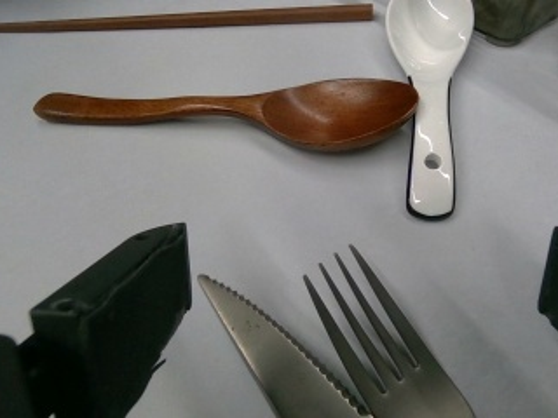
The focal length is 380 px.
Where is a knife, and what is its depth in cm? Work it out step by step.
Pixel: (306, 394)
Edge pixels: (254, 374), (291, 338)
Span in pixels = √((291 − 254)² + (374 − 338)²) = 52 px
Real span ≈ 1.5 cm
Distance from the camera = focal length × real span / span in pixels = 380 × 1.5 / 52 = 11.0 cm
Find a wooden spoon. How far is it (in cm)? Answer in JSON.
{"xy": [332, 115], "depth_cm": 15.4}
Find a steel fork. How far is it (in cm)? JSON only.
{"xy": [412, 391], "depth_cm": 10.5}
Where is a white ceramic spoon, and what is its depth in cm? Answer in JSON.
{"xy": [429, 23], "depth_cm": 18.8}
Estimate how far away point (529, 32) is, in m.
0.191
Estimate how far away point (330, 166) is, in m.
0.155
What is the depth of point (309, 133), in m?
0.152
